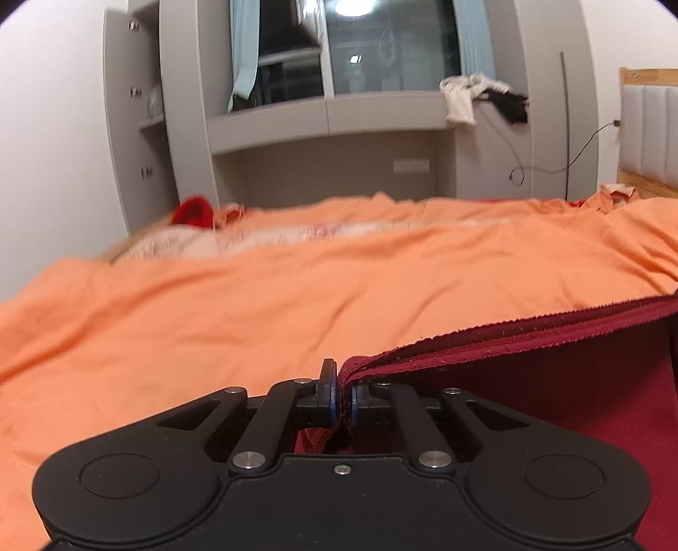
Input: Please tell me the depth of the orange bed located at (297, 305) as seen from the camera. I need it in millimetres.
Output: 402 millimetres
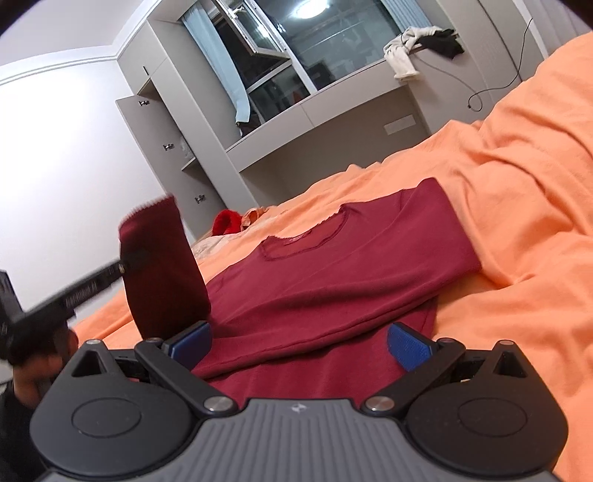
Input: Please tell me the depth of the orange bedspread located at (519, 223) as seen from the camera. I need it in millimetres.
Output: 190 millimetres
